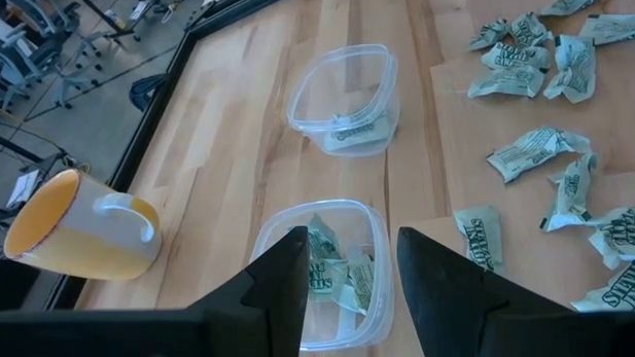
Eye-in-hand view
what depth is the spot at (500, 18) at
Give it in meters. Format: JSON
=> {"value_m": 0.29}
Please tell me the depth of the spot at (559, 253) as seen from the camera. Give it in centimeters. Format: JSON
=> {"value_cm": 18}
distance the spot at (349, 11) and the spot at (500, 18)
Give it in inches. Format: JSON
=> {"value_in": 8}
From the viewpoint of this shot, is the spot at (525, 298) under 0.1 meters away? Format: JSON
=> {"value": true}
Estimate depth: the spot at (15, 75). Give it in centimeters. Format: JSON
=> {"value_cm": 337}
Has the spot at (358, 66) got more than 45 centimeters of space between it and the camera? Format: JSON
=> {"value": false}
